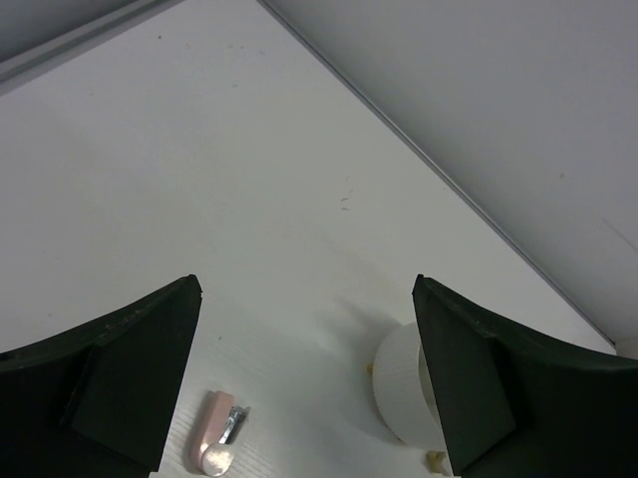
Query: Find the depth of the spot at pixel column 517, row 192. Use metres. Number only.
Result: 0.78
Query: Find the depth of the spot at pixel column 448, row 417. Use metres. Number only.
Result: 0.11
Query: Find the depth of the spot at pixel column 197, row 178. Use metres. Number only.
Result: 0.45
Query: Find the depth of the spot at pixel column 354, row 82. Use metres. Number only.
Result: 0.74
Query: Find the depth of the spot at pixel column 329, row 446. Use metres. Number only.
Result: 0.41
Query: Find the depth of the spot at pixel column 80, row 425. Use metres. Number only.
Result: 0.08
